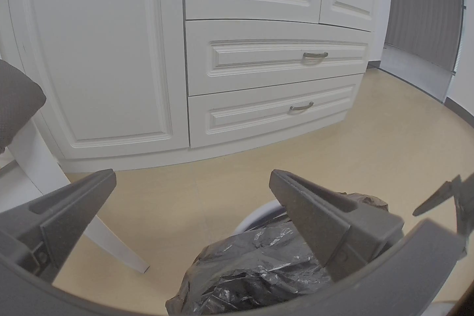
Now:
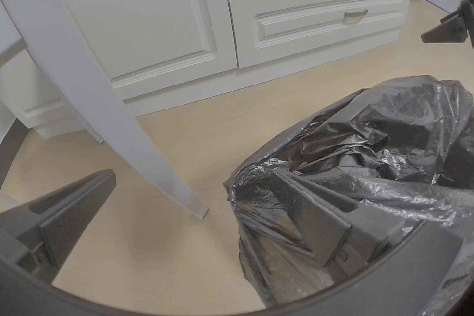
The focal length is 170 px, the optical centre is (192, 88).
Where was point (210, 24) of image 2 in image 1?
[169, 113]
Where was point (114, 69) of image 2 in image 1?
[81, 133]
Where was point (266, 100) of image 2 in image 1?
[211, 176]
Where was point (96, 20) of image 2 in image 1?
[72, 92]
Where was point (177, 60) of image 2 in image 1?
[138, 136]
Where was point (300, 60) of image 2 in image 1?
[246, 143]
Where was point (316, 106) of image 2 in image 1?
[253, 185]
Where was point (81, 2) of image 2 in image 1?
[61, 74]
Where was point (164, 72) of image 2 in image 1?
[125, 144]
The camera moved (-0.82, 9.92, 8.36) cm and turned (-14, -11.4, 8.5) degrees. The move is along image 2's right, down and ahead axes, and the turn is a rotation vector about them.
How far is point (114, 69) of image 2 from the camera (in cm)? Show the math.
Same point in image 1: (81, 133)
Lens distortion: too large to triangulate
Estimated depth ≈ 40.2 cm
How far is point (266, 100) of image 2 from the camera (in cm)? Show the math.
Same point in image 1: (211, 176)
Lens distortion: too large to triangulate
Estimated depth ≈ 43.7 cm
